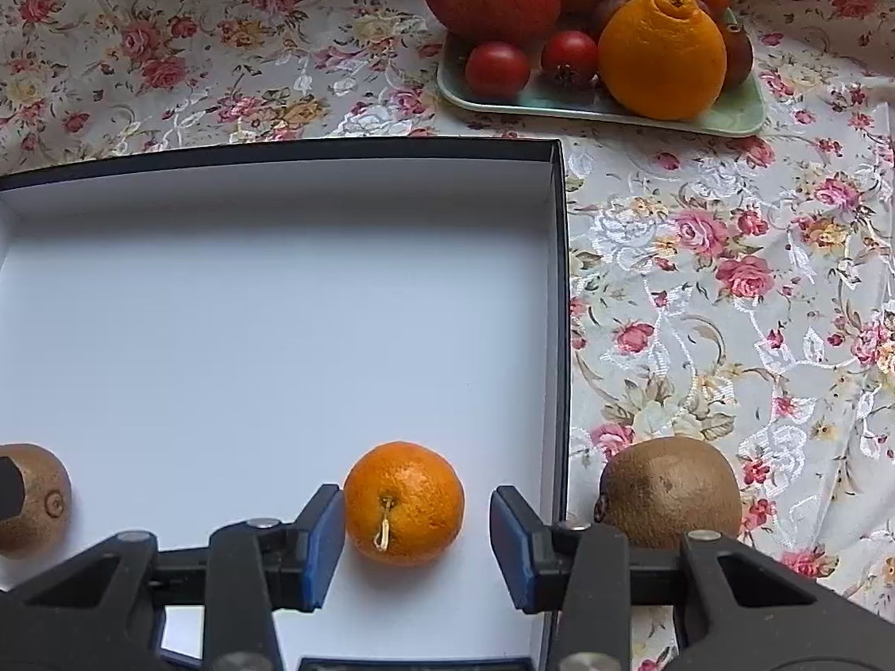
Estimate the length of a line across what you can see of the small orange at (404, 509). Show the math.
Real span ≈ 4.1 cm
Edge pixels: (404, 441), (404, 564)
Apparent span = 564 − 441 = 123 px
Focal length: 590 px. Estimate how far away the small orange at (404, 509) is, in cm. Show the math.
Depth = focal length × real span / apparent span = 590 × 4.1 / 123 = 19.7 cm
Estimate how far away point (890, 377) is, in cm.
20.7
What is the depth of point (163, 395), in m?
0.240
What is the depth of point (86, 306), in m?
0.265
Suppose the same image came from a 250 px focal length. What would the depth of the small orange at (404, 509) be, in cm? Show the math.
Depth = focal length × real span / apparent span = 250 × 4.1 / 123 = 8.3 cm
